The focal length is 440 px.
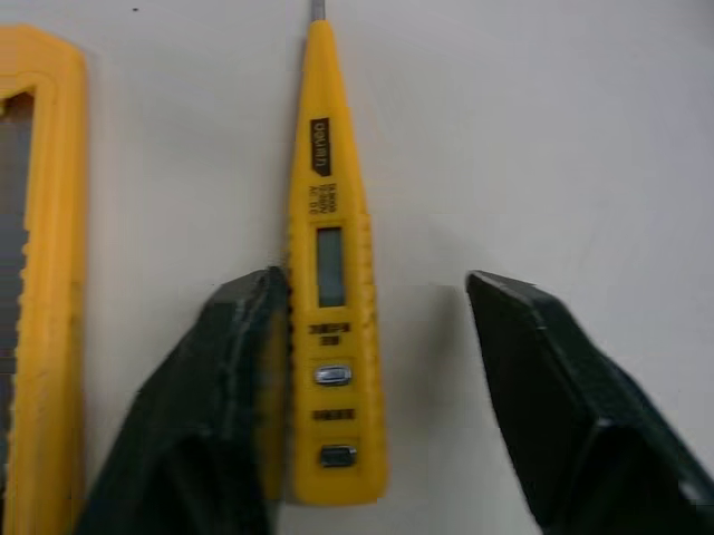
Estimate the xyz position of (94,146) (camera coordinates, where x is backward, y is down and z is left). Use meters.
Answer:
(-0.108, -0.030, 0.065)

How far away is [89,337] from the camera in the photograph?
9.4 cm

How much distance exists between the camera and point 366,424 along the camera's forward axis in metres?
0.085

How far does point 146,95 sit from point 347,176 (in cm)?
6.1

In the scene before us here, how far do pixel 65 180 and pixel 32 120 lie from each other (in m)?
0.021

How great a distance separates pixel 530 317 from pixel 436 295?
0.034m

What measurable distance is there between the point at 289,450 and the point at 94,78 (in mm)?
106

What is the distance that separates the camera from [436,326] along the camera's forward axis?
102 millimetres

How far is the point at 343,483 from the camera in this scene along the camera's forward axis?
82 millimetres

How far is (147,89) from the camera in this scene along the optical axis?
114 millimetres

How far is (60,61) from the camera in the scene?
0.353 ft

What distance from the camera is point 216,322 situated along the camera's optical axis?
0.076 meters

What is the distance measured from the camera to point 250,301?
0.081 meters

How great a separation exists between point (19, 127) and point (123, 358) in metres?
0.064

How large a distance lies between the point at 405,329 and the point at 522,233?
41 mm

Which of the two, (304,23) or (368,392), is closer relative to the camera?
(368,392)

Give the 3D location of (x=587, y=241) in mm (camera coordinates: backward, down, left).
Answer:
(-115, -7, -61)

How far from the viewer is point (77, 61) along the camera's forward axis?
0.110 m

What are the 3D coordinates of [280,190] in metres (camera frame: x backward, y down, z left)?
(-0.108, -0.019, 0.019)
